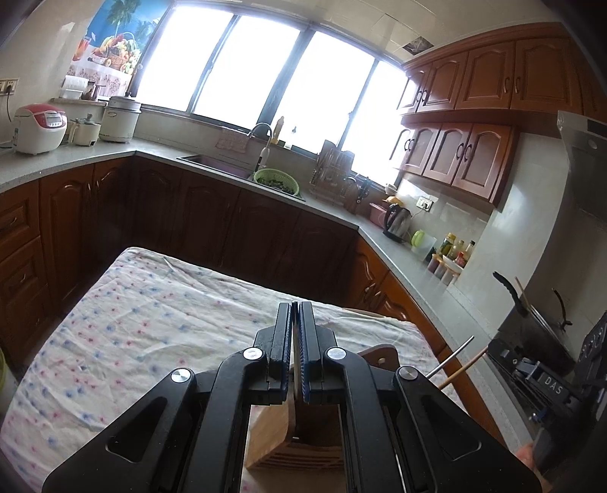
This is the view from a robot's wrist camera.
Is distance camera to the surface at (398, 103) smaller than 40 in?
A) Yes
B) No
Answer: B
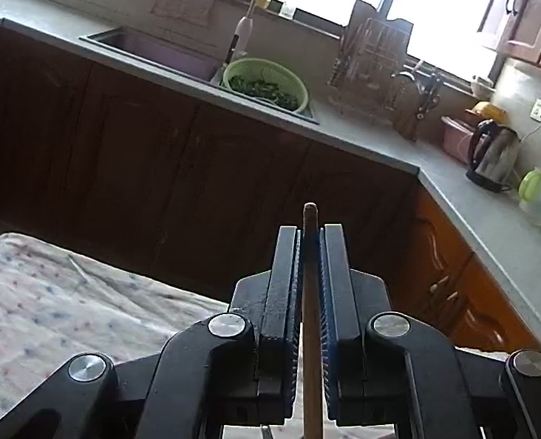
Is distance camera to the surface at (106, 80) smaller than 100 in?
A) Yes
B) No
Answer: A
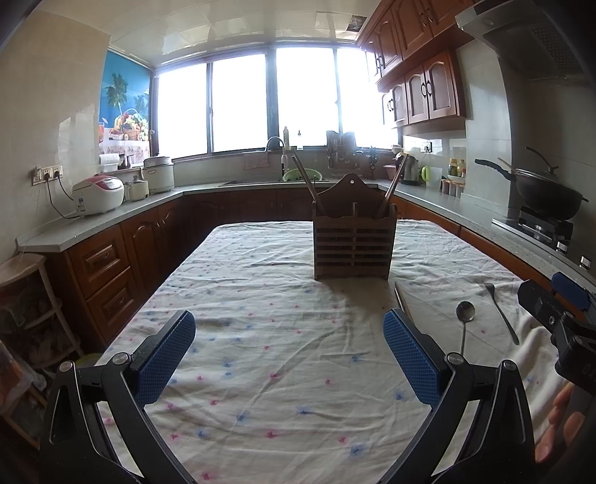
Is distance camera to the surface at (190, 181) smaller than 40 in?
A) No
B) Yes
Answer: A
